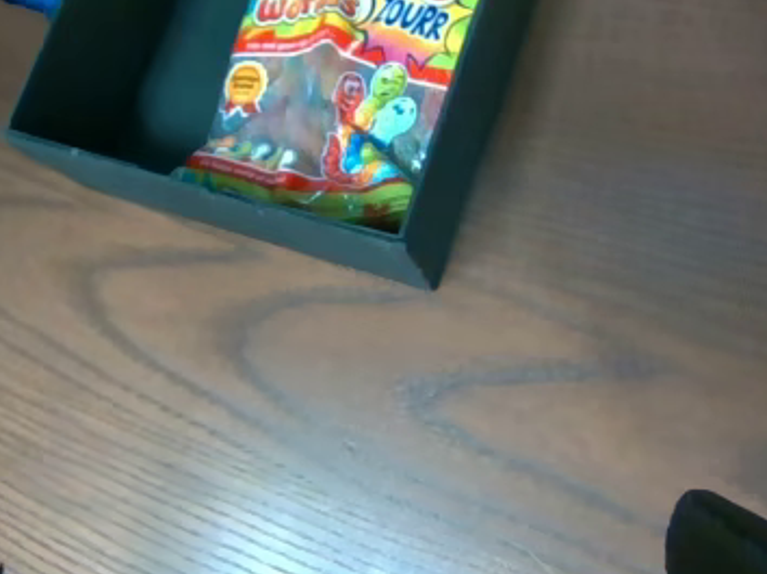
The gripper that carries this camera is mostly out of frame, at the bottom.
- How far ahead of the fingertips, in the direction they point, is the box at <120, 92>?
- 317 millimeters
